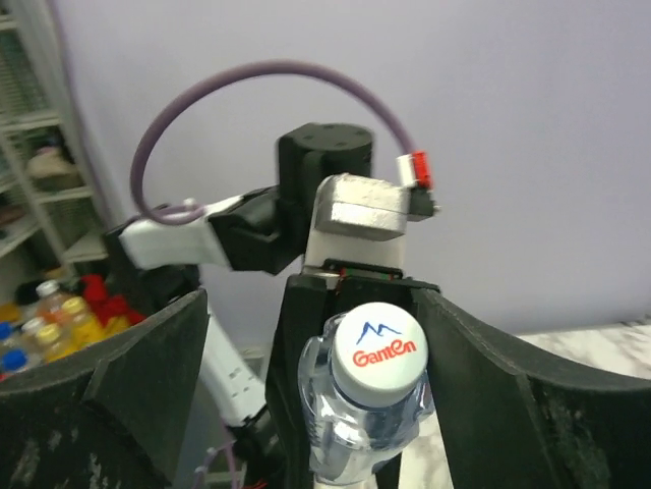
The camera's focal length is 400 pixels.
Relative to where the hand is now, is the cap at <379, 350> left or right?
The cap at <379, 350>? right.
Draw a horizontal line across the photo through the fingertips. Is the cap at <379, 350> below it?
Yes.
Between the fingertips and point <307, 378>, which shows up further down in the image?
In the image, point <307, 378> appears further down.
